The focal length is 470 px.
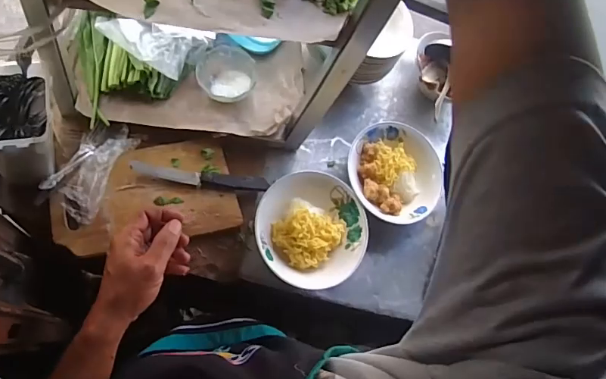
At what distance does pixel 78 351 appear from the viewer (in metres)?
0.434

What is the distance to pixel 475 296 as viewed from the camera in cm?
20.1

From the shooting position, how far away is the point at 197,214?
2.247 feet

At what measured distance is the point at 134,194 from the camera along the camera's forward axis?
0.659 meters

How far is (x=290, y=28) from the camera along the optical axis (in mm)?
498

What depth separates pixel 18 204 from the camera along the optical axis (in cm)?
62.0

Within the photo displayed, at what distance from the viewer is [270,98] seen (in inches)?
29.64

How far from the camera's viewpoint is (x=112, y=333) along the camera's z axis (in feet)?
1.450
